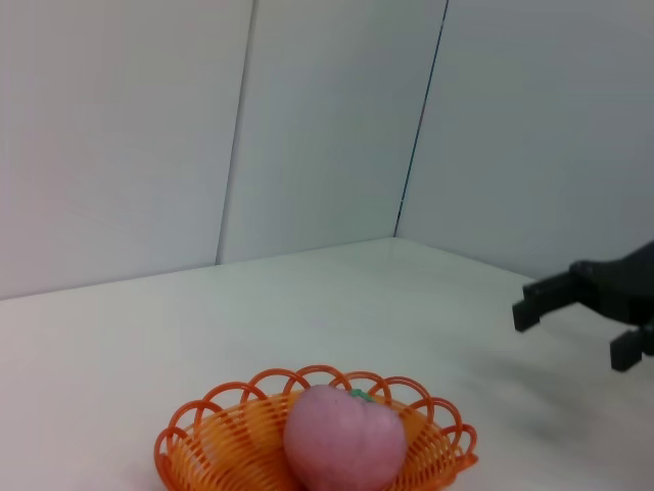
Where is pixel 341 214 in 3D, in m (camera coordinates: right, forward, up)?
(0.028, 0.795, 0.044)

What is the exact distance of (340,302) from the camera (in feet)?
2.005

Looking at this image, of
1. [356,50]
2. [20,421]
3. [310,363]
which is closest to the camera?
[20,421]

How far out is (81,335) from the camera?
17.59 inches

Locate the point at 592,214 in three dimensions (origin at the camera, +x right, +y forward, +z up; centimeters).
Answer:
(33.7, 77.8, 4.2)

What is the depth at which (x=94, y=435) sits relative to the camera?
0.335 metres

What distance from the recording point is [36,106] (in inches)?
17.61

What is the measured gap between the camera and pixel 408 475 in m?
0.312

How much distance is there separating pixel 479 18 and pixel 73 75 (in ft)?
1.804

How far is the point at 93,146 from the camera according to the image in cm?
49.3

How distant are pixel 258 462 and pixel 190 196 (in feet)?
1.068

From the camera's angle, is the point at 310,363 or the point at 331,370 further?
the point at 310,363

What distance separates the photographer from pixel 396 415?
318 millimetres

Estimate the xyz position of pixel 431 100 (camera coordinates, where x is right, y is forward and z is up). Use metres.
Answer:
(0.154, 0.861, 0.204)

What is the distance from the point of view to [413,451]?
324mm

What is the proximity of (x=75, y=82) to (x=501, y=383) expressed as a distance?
1.305 ft

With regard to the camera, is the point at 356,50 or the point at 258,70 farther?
the point at 356,50

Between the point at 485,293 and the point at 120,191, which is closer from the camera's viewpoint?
the point at 120,191

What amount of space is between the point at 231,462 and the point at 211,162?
345 mm

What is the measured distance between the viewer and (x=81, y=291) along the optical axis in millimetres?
524

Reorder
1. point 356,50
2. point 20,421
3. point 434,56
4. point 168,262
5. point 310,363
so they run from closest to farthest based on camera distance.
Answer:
1. point 20,421
2. point 310,363
3. point 168,262
4. point 356,50
5. point 434,56

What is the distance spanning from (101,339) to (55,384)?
0.070 m

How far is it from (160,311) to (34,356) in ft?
0.390
